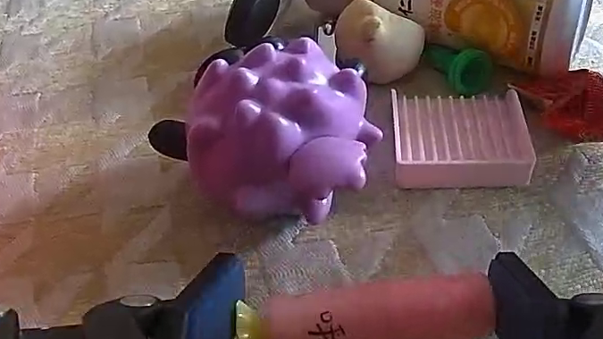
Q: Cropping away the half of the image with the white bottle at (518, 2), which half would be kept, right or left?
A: Left
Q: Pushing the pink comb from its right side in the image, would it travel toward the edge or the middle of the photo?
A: The middle
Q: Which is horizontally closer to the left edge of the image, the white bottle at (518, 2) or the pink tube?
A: The pink tube
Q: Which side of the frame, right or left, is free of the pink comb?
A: Left
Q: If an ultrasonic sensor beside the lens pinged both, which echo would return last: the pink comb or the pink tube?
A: The pink comb
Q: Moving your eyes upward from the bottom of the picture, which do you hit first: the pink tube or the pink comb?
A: The pink tube
